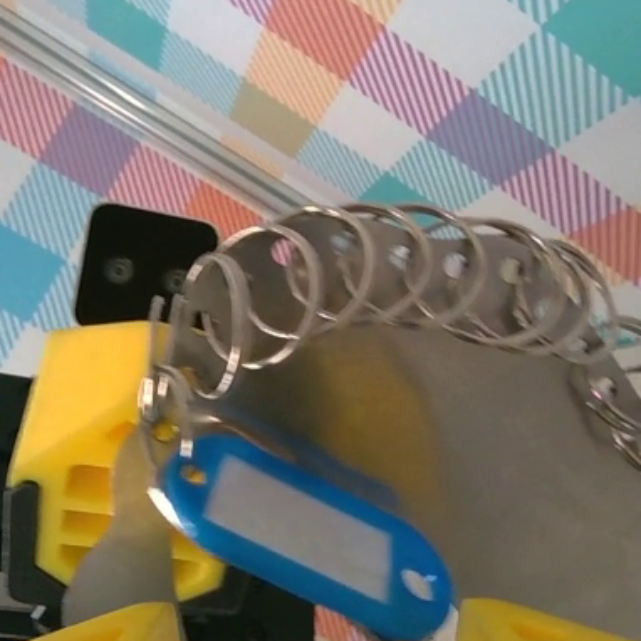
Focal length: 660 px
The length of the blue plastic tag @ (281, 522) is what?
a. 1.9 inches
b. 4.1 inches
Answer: a.
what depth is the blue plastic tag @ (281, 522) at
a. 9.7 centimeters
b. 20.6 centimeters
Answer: a.
